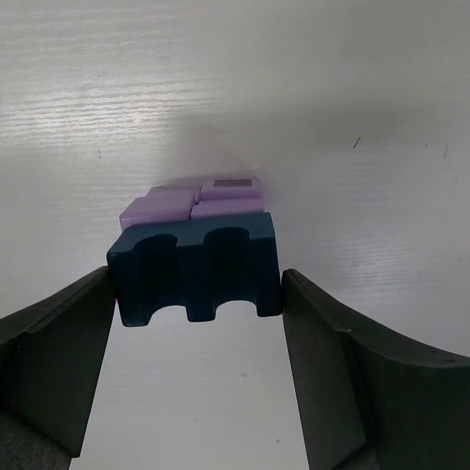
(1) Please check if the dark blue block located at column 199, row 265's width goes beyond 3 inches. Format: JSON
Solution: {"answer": false}
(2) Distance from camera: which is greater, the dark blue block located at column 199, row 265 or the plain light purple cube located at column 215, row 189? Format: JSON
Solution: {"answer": "plain light purple cube"}
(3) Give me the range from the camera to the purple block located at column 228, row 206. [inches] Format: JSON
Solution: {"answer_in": 6.6}
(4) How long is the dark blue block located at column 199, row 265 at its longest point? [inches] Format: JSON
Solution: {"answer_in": 2.3}
